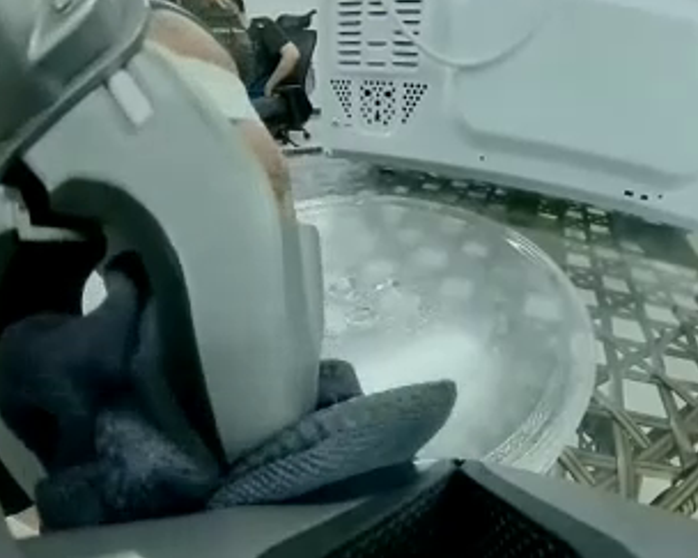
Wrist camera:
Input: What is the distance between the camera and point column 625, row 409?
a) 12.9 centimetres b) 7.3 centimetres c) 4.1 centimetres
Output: a
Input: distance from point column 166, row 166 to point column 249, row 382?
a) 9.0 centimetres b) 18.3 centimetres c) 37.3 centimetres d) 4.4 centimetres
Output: d
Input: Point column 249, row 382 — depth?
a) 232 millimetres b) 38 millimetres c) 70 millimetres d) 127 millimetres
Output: c
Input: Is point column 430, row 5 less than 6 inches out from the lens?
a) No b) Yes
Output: a
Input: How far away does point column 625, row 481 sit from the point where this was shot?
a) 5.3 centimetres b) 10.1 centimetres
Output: b
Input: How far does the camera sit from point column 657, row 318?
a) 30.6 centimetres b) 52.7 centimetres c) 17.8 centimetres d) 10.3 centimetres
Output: c
